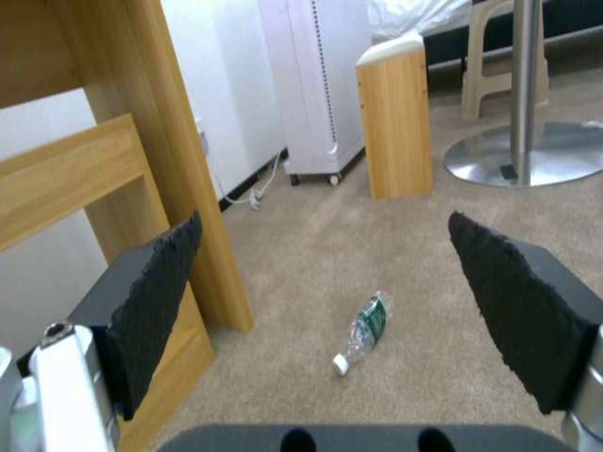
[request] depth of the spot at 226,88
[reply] 1607 millimeters.
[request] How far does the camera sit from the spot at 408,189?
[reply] 1133 millimeters.
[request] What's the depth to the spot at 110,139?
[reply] 556 millimeters.
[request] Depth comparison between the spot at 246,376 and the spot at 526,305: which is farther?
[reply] The spot at 246,376.
